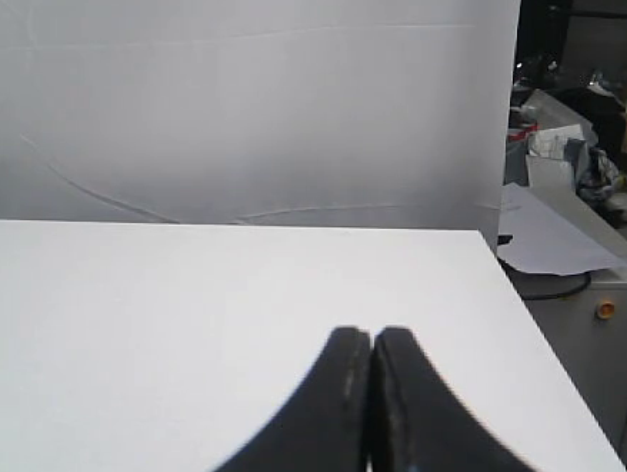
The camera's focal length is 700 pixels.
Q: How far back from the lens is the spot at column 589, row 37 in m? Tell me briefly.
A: Approximately 3.498 meters.
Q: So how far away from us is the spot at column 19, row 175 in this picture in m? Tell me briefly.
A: Roughly 0.798 meters.
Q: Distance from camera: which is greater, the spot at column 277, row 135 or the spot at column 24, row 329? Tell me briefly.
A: It's the spot at column 277, row 135.
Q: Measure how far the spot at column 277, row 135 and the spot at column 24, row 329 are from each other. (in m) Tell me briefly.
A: Around 0.357 meters, point to point.
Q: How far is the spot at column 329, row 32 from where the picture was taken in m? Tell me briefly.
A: About 0.749 meters from the camera.
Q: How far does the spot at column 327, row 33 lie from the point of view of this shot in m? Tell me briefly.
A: Somewhere near 0.750 meters.
